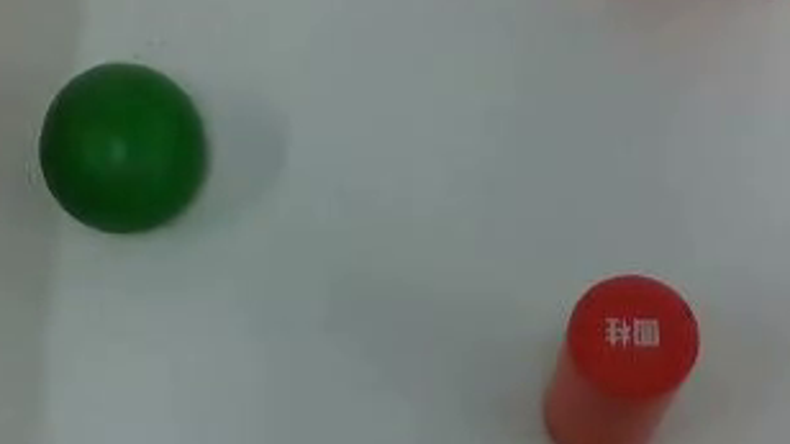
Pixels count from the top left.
If someone viewed this photo upside down, would the green ball look lower than the small red cylinder at pixel x=627, y=360 to them?
[a] yes [b] no
a
In the camera image, the small red cylinder at pixel x=627, y=360 is absent from which side of the green ball: right or left?
[a] left [b] right
a
If the image is given a quarter turn counterclockwise, would the green ball end up above or below the small red cylinder at pixel x=627, y=360?
[a] below [b] above
a
